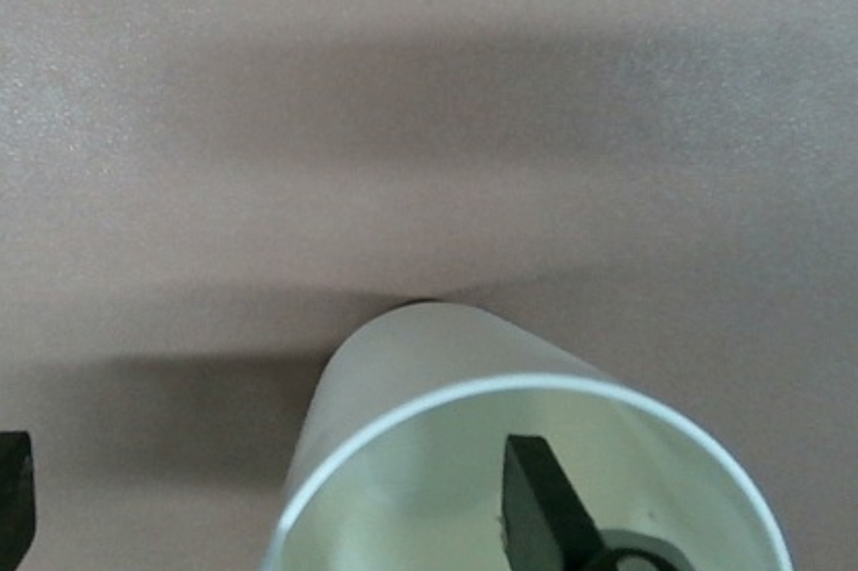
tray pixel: tray not found
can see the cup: yes
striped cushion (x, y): striped cushion not visible
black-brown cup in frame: no
